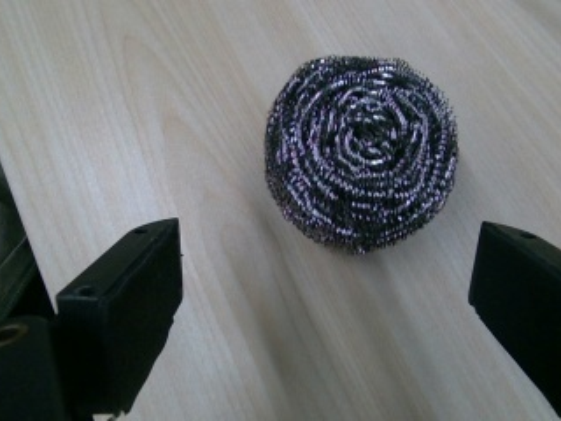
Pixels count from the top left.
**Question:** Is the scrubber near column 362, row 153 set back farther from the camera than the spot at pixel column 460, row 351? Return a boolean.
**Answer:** false

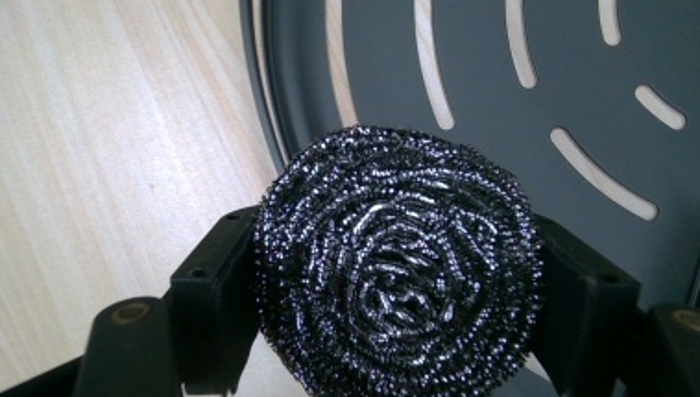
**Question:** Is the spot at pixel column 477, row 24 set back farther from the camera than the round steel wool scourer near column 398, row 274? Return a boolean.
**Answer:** true

